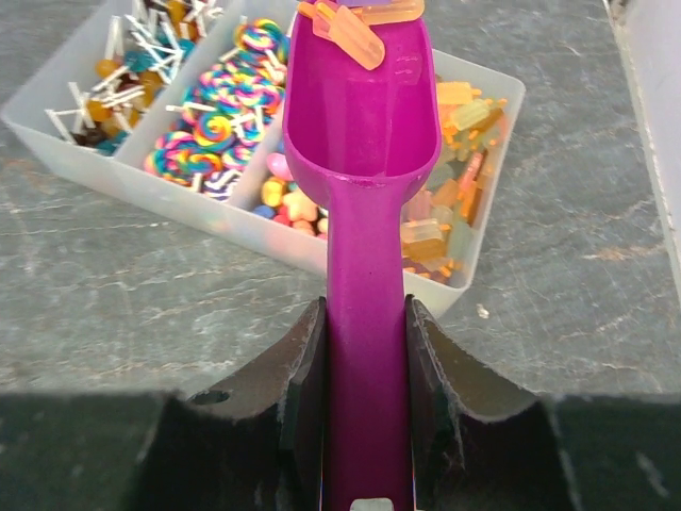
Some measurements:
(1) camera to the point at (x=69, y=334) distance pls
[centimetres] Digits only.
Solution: 28.6
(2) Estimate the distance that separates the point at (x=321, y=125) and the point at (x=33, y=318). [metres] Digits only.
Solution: 0.221
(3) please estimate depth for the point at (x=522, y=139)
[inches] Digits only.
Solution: 14.4
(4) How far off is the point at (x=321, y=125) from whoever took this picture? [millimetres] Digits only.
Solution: 195
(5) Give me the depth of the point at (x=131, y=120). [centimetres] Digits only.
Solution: 32.1
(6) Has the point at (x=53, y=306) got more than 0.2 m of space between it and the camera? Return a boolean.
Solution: True
